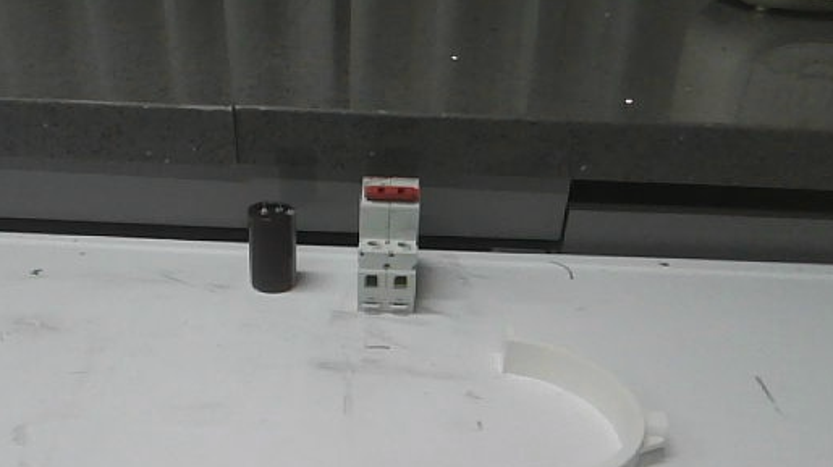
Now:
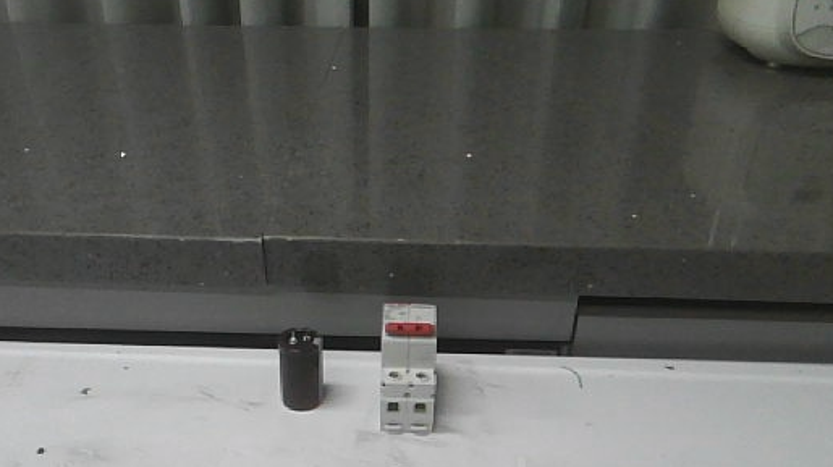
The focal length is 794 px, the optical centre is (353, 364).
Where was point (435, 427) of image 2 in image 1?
[417, 308]
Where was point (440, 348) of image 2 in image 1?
[423, 238]
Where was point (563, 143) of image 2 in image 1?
[552, 52]
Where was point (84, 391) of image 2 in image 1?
[35, 272]
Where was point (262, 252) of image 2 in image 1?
[233, 123]
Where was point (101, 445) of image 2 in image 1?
[50, 317]
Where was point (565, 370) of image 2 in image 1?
[555, 265]
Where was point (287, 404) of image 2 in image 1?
[256, 287]
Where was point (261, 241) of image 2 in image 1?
[232, 110]
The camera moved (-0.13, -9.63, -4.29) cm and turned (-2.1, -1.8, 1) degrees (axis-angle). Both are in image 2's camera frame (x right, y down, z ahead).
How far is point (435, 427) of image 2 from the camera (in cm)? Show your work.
In image 1: (417, 308)
Lens distortion: small
With the camera's turn undone = (417, 308) rotated by (2.1, 1.8, -1) degrees = (441, 277)
Disparity in y = 277 - 427 = -150 px
Pixels from centre = 277 - 364 = -87 px
Depth = (focal length · move down - pixels from centre · move ahead) / disparity = (794 · (-9.63) - (-87) · (-4.29)) / (-150) = (-7646.22 - 373.23) / (-150) = -8019.45 / (-150) = 53.5 cm
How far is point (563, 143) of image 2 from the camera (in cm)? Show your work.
In image 1: (552, 52)
Lens distortion: small
With the camera's turn undone = (552, 52) rotated by (2.1, 1.8, -1) degrees = (576, 11)
Disparity in y = 11 - 143 = -132 px
Pixels from centre = 11 - 364 = -353 px
Depth = (focal length · move down - pixels from centre · move ahead) / disparity = (794 · (-9.63) - (-353) · (-4.29)) / (-132) = (-7646.22 - 1514.37) / (-132) = -9160.59 / (-132) = 69.4 cm
